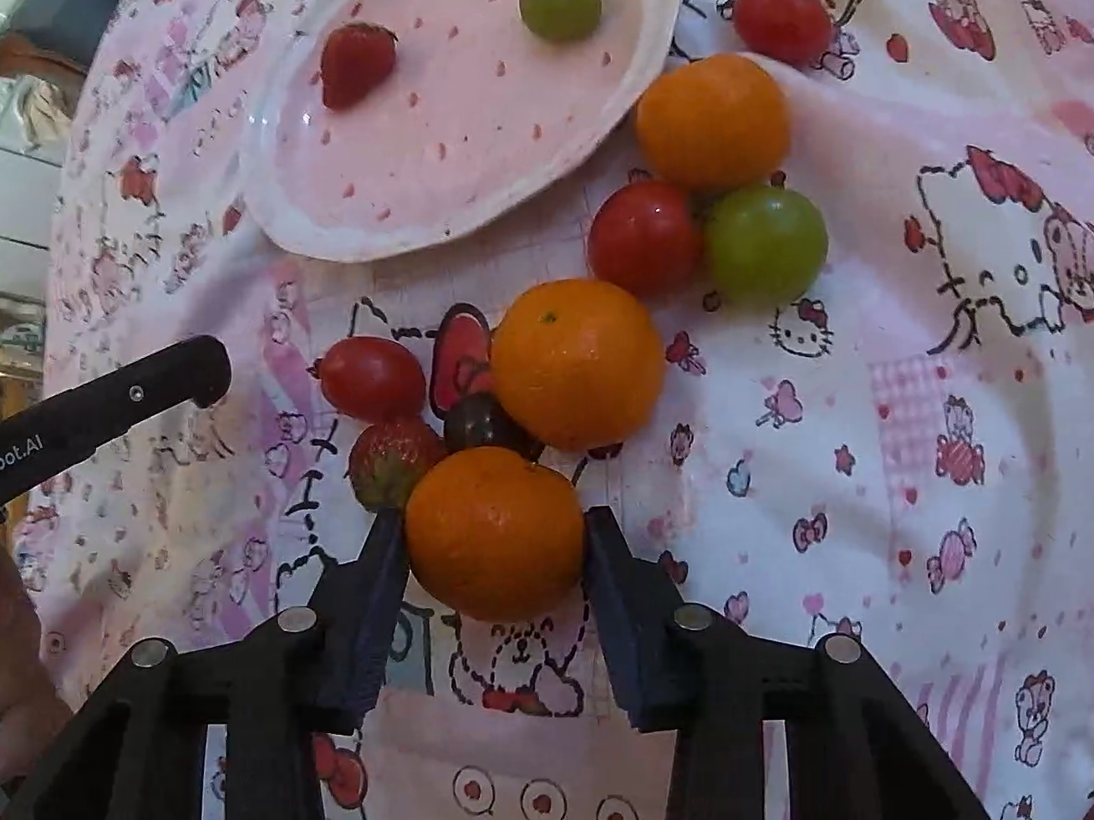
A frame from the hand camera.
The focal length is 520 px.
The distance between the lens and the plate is 5.2 inches.
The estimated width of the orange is 1.5 inches.
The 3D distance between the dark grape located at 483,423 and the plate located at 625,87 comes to 4.3 inches.
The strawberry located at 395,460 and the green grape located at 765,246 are 4.3 inches apart.
